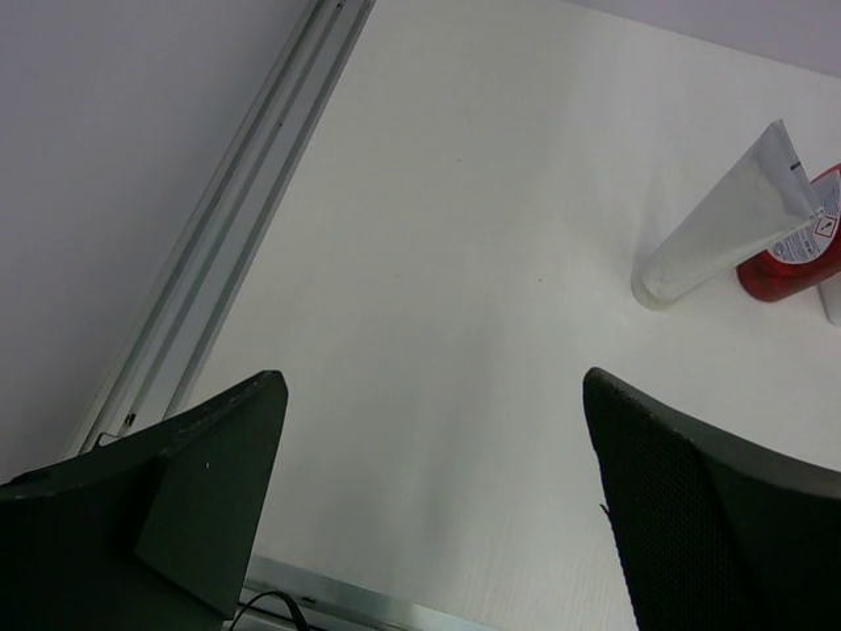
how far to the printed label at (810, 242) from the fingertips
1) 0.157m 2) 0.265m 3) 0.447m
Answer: 3
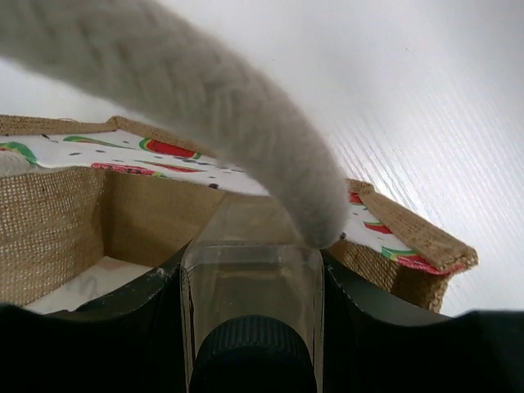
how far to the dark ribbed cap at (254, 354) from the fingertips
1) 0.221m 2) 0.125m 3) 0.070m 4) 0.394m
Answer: 3
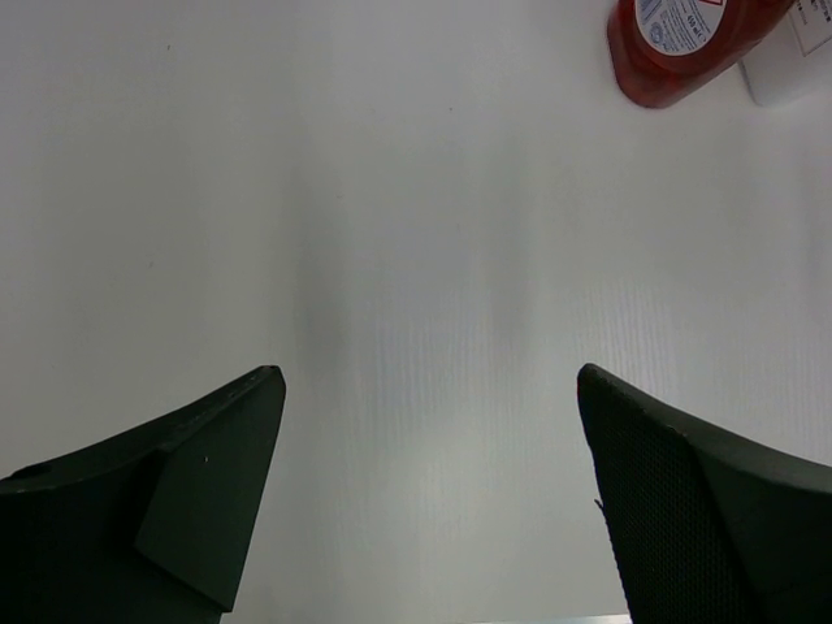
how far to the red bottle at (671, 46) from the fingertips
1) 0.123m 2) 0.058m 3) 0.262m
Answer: 3
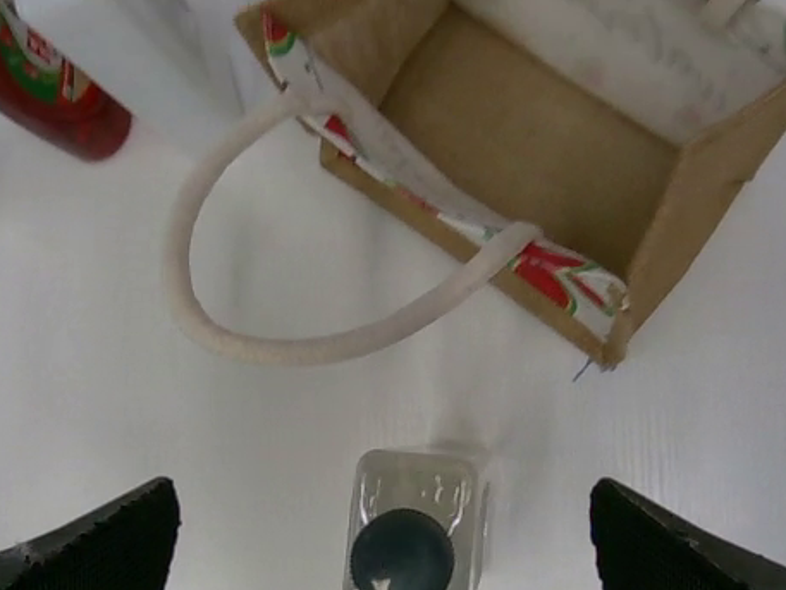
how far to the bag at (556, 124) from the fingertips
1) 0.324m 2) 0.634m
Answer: 1
